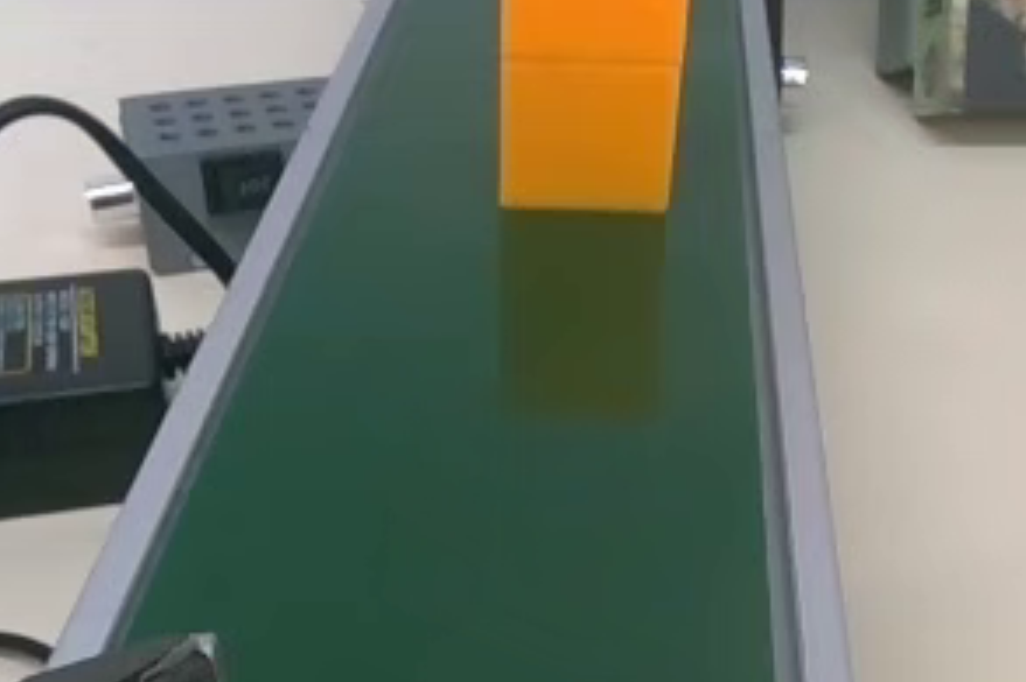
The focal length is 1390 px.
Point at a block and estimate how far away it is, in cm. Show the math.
Location: (590, 54)
Endpoints: (498, 57), (684, 57)
Apparent size = 684 - 498 = 186 px
Physical size ≈ 3.2 cm
Depth = focal length × physical size / apparent size = 1390 × 3.2 / 186 = 23.9 cm
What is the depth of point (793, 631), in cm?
17.3
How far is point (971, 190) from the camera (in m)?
0.426
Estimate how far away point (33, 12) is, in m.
0.515
